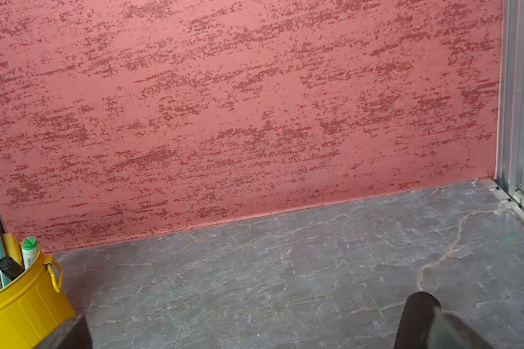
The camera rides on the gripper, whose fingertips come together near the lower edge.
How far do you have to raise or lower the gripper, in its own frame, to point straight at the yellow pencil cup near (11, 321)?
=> 23.1 cm down
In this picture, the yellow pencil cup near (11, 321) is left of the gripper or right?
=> Left
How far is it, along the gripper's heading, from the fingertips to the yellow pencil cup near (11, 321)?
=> Approx. 18.1 cm
